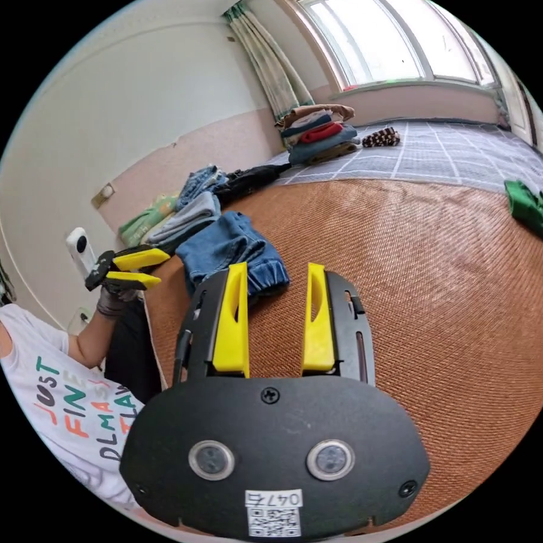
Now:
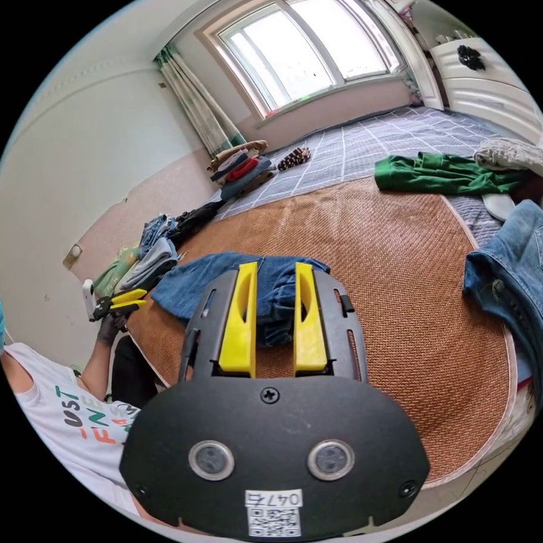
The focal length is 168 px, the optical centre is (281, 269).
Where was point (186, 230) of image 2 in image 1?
[237, 188]
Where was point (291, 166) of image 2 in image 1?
[379, 145]
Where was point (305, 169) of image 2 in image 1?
[400, 153]
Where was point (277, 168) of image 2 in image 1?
[361, 142]
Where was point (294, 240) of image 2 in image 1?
[418, 246]
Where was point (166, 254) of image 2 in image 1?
[207, 212]
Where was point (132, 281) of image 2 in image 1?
[161, 236]
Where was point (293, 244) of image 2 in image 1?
[419, 255]
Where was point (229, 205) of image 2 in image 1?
[297, 170]
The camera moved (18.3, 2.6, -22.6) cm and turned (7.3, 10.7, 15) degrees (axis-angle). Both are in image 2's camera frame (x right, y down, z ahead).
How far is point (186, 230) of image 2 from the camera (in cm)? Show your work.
Same point in image 1: (237, 188)
Lens distortion: too large to triangulate
Depth ≈ 126.5 cm
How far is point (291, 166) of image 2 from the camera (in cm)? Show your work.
Same point in image 1: (379, 145)
Lens distortion: too large to triangulate
Depth ≈ 131.3 cm
